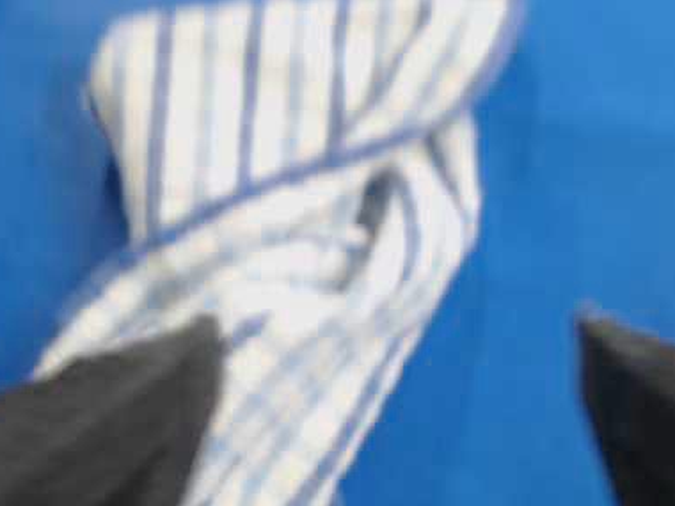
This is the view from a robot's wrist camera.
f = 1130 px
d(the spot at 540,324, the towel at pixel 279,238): 8.0 centimetres.
